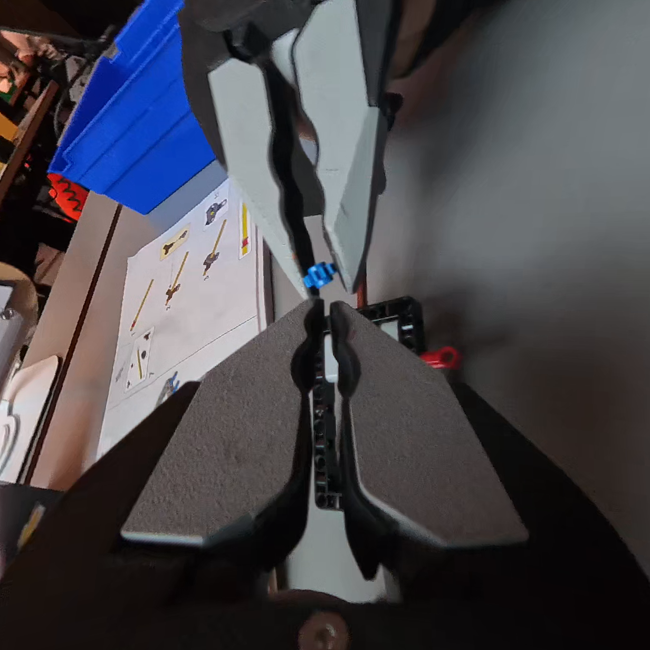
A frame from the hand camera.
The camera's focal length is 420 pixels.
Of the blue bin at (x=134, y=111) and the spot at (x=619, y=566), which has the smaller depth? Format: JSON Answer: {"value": "spot at (x=619, y=566)"}
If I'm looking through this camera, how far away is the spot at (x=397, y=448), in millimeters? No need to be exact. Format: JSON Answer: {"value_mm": 78}
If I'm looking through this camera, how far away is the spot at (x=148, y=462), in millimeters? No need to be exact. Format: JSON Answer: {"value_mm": 76}
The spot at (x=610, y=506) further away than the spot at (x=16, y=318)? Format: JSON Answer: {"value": false}
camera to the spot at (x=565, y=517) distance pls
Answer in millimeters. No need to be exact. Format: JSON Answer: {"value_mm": 66}
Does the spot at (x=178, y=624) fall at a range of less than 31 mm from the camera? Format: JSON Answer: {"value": false}
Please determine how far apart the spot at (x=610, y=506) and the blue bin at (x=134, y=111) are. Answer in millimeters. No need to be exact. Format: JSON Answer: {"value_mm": 448}
